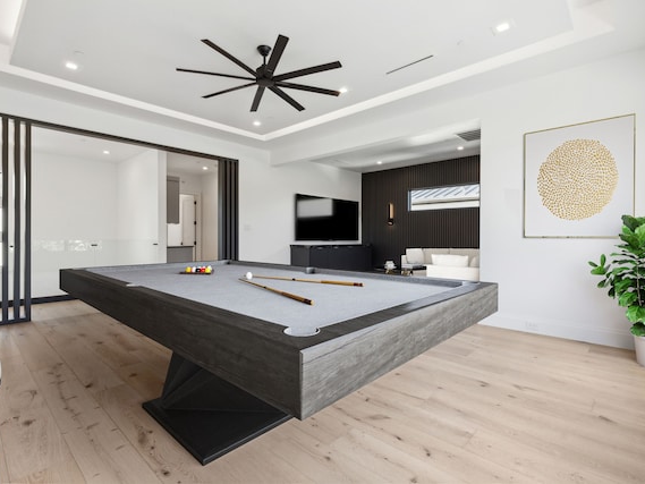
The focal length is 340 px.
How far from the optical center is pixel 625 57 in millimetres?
3074

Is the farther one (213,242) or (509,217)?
(213,242)

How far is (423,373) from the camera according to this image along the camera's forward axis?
2.49 m

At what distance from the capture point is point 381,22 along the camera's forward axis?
272cm

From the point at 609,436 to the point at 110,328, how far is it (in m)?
4.18

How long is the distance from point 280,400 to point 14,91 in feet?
16.2

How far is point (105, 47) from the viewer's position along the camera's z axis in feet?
9.89

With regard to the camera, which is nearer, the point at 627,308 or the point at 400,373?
the point at 400,373

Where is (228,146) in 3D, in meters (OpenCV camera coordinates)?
(-1.62, -1.64, 5.82)

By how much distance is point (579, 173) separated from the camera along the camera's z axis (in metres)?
3.30

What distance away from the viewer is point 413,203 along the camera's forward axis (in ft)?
25.7

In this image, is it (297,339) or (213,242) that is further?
(213,242)

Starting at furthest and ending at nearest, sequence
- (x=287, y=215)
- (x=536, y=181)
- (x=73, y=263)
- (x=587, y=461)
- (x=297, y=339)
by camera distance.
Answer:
(x=287, y=215), (x=73, y=263), (x=536, y=181), (x=587, y=461), (x=297, y=339)

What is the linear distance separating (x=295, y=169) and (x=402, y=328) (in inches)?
246

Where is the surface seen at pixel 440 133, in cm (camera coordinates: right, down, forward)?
(173, -159, 499)

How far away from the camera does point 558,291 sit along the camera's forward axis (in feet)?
11.2

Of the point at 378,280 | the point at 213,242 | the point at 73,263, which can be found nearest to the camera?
the point at 378,280

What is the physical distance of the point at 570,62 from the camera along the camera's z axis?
3229 millimetres

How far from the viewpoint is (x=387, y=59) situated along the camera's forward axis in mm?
3293

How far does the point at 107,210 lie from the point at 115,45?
3.99 metres

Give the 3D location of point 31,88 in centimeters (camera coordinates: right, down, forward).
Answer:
(-322, -169, 373)

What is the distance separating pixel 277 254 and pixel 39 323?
372 cm

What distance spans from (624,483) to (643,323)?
1.78 metres
